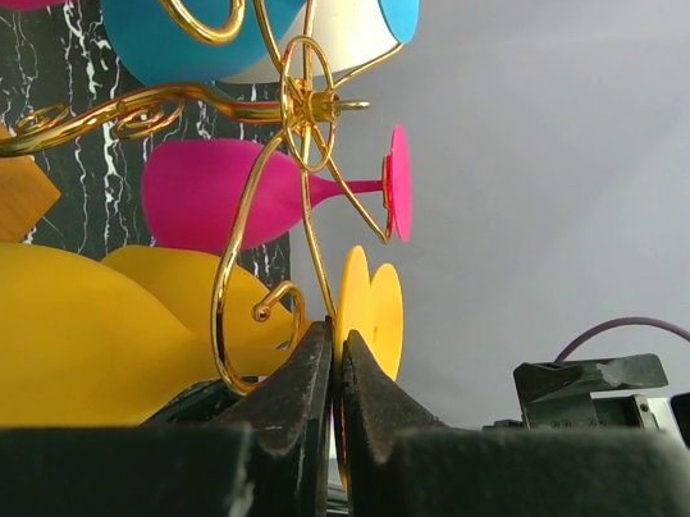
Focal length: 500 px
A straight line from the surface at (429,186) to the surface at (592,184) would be 0.245 meters long.
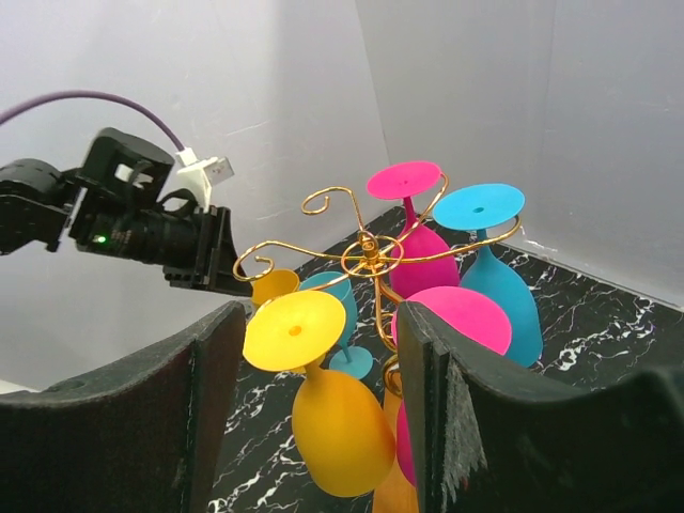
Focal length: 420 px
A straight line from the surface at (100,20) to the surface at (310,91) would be 0.382 meters long.
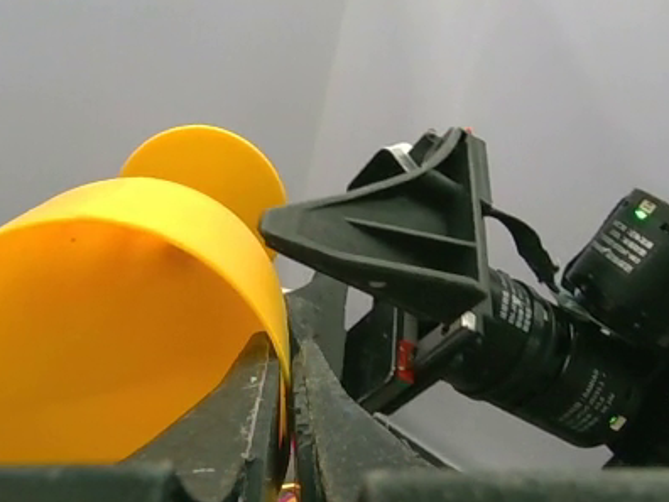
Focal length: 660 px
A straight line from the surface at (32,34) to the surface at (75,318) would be 0.635 meters long.
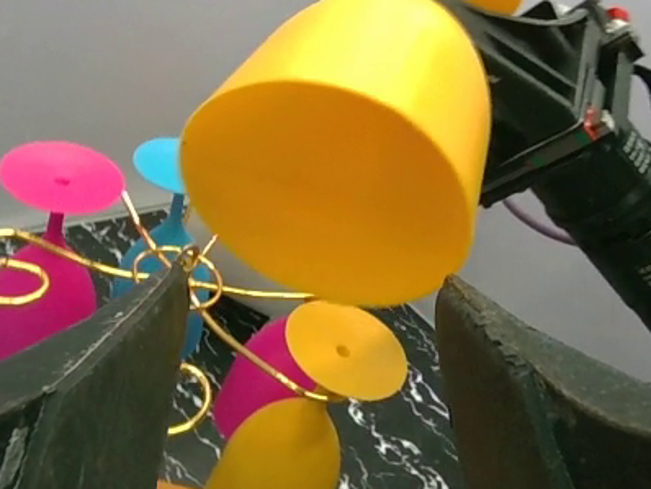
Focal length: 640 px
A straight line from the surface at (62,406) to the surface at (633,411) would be 0.065 meters long.
